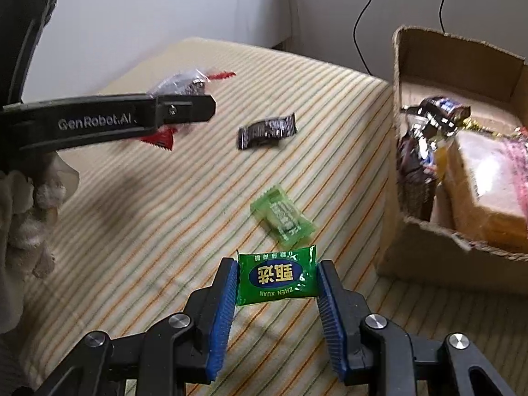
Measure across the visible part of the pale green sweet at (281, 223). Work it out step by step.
Physical span ~ 2.4 cm
Opposite edges: (270, 233), (297, 209)
Span in pixels = sqrt((297 - 270)**2 + (233 - 209)**2) = 36 px
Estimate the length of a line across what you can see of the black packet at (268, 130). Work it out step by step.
Physical span ~ 5.1 cm
Opposite edges: (237, 138), (295, 125)
Span in pixels = sqrt((295 - 237)**2 + (138 - 125)**2) = 59 px
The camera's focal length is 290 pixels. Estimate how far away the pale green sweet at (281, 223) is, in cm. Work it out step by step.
Distance from the camera = focal length * physical span / span in pixels = 290 * 2.4 / 36 = 19.3 cm
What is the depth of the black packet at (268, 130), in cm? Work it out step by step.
Distance from the camera = focal length * physical span / span in pixels = 290 * 5.1 / 59 = 25.1 cm
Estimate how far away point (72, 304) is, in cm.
15.8
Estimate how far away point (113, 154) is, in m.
0.253
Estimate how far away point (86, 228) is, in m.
0.199
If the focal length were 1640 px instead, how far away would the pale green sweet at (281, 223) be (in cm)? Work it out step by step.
Distance from the camera = focal length * physical span / span in pixels = 1640 * 2.4 / 36 = 109.3 cm
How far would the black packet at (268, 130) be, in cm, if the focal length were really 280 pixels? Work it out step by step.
Distance from the camera = focal length * physical span / span in pixels = 280 * 5.1 / 59 = 24.2 cm
